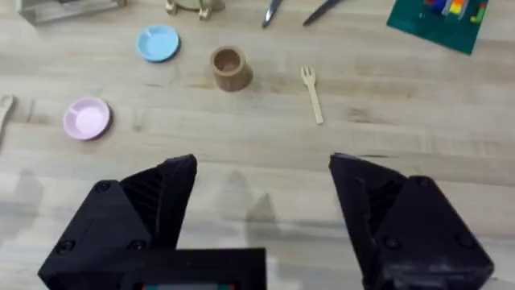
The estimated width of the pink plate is 85 millimetres.
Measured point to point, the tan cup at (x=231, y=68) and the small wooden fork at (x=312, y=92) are 149 millimetres apart.
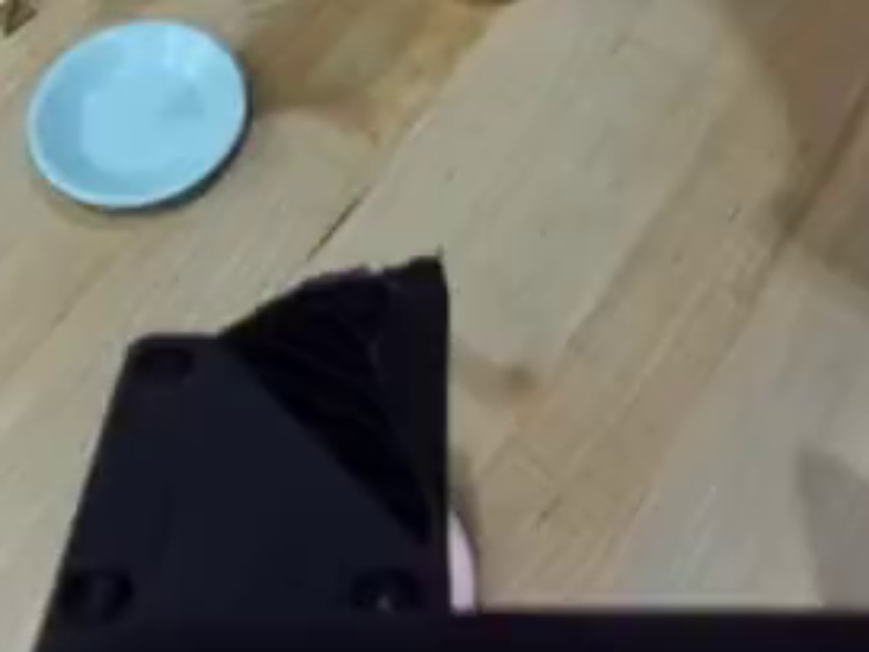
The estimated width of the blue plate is 81 millimetres.
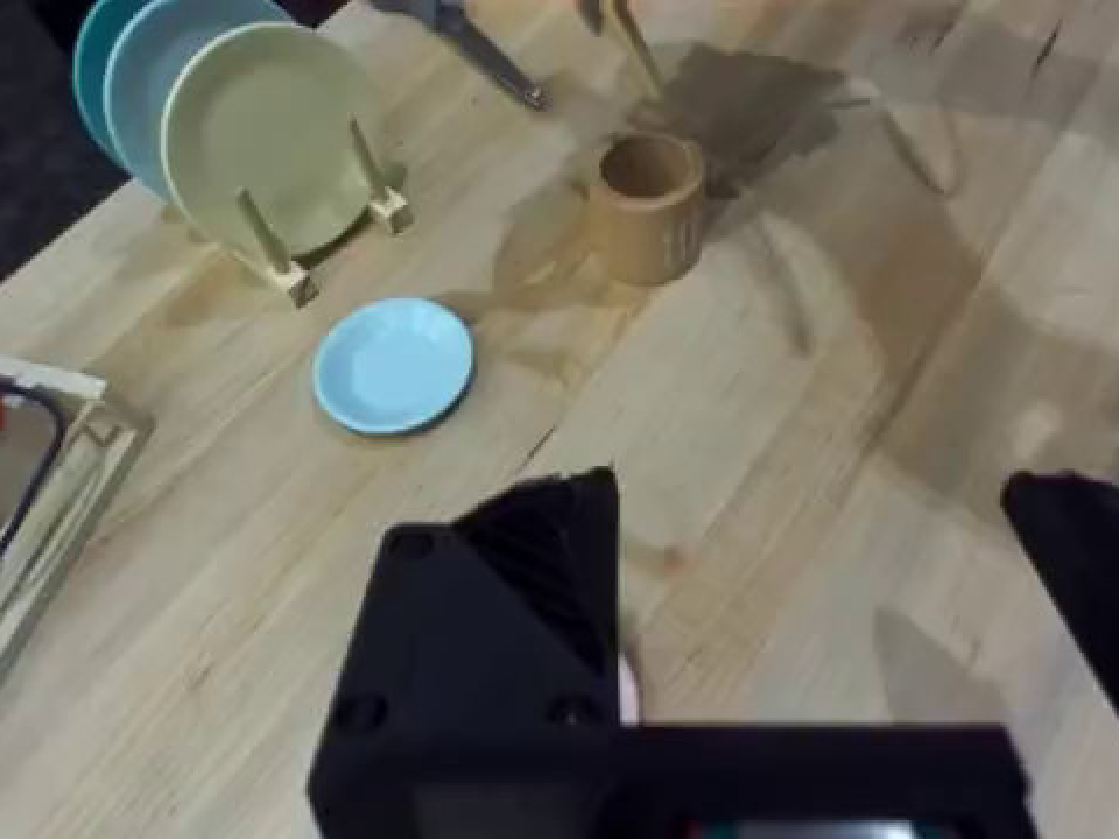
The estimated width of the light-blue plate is 81 millimetres.
